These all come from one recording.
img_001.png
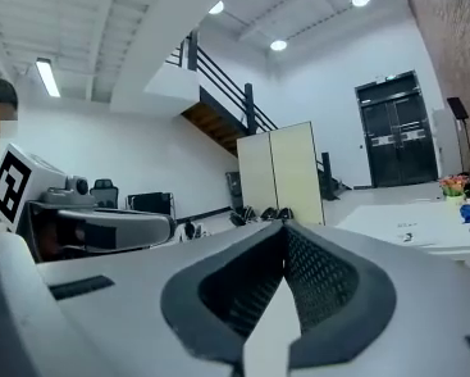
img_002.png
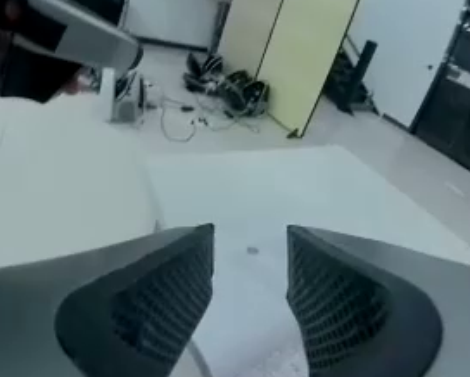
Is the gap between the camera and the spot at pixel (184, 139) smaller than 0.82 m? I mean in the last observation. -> no
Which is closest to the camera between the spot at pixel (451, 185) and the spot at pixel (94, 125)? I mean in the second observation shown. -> the spot at pixel (94, 125)
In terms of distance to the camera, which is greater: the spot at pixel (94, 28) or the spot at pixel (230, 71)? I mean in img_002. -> the spot at pixel (230, 71)
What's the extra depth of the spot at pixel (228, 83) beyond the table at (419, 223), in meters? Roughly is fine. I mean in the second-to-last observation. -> about 4.0 m
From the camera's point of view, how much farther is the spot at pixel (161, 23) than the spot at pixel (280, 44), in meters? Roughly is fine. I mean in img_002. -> about 1.2 m
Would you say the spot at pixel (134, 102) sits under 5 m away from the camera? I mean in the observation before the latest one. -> yes
